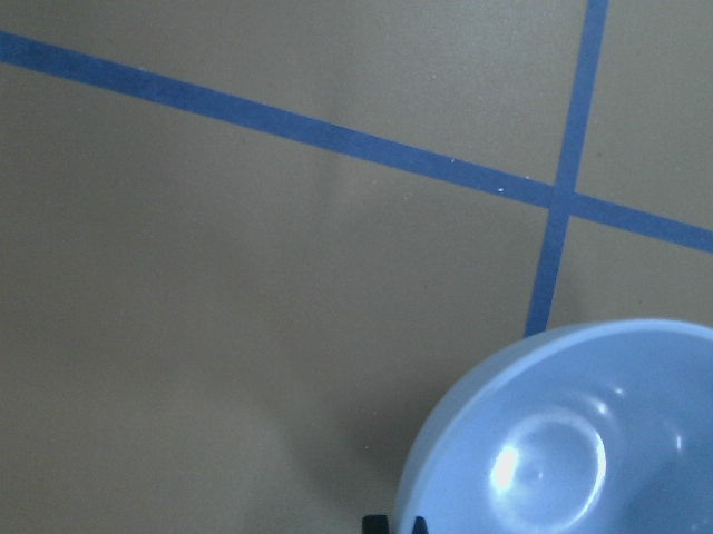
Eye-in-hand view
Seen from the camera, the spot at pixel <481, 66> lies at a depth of 8 inches.
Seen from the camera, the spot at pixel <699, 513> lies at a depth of 7 inches.
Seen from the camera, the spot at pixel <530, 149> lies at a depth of 9 inches.
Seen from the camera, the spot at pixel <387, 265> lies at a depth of 8 inches.
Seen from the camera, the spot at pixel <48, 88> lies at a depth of 7 inches.
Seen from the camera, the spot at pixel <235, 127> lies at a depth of 8 inches.
